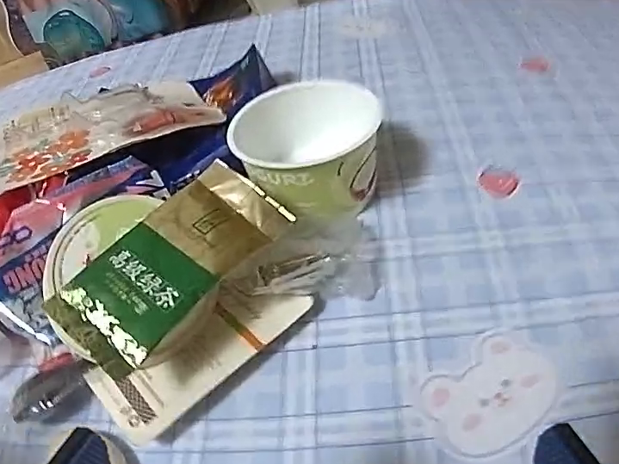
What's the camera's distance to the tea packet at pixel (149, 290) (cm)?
About 22.0 centimetres.
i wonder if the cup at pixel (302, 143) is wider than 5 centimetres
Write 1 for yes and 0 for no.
1
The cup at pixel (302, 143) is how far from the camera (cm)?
About 31.8 centimetres.
